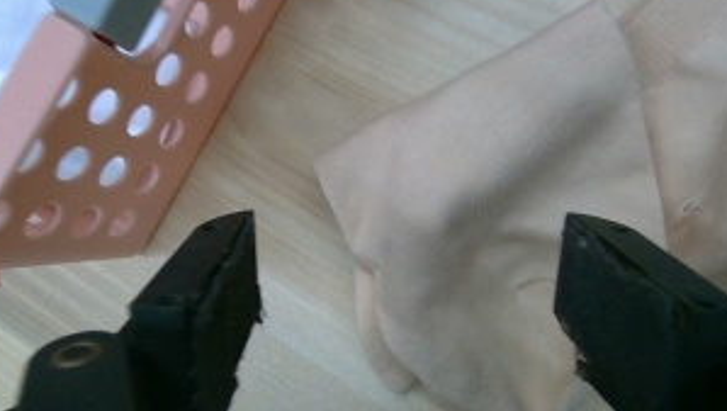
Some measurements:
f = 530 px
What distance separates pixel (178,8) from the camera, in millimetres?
Approximately 126 mm.
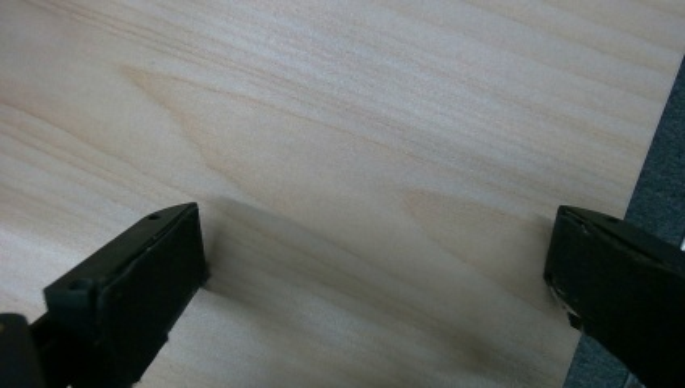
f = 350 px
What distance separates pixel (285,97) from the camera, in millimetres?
Approximately 99 mm.
